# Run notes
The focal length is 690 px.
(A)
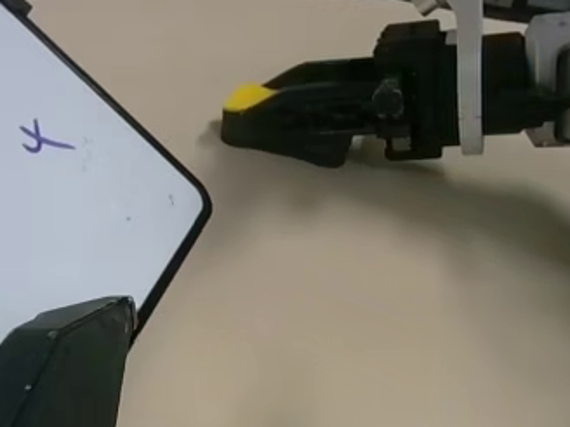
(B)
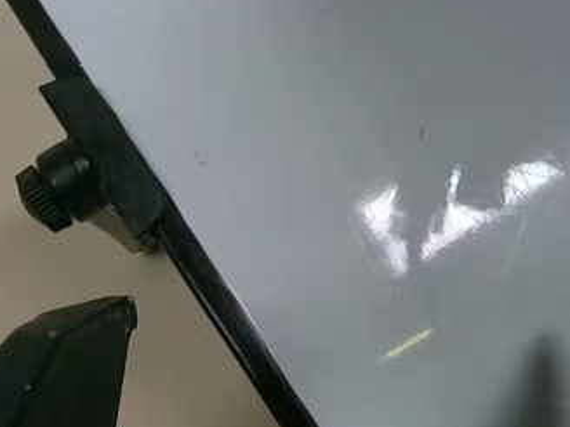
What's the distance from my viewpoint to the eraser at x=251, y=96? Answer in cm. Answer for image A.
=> 35.8 cm
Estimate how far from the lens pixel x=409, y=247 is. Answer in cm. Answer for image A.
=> 30.9 cm
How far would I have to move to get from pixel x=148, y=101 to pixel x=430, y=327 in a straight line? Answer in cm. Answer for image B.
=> 6.5 cm
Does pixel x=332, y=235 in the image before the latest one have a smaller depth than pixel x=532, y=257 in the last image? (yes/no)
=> no
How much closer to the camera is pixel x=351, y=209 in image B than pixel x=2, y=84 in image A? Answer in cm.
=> 13.2 cm
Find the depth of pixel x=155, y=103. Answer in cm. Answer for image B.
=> 12.8 cm
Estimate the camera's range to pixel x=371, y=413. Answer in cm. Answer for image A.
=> 22.9 cm
